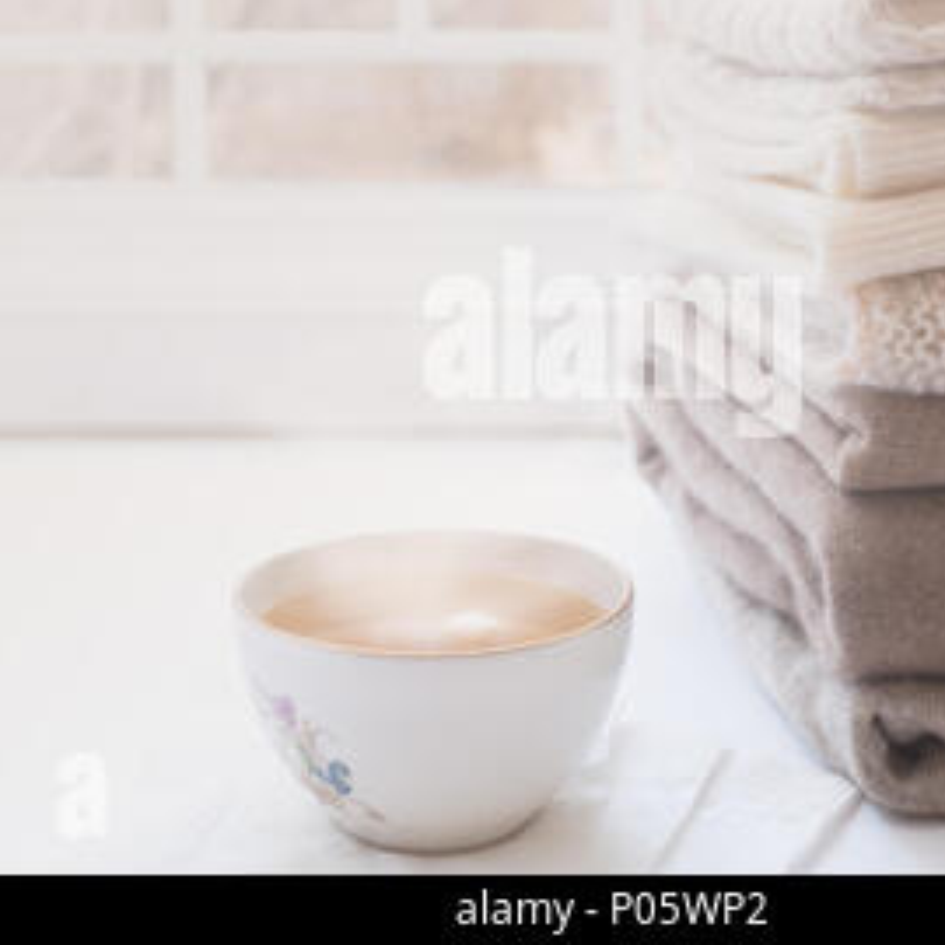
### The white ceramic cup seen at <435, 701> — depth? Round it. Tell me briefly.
Along the camera's viewing axis, the white ceramic cup seen at <435, 701> is 71 cm out.

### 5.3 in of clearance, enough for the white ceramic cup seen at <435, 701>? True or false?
True

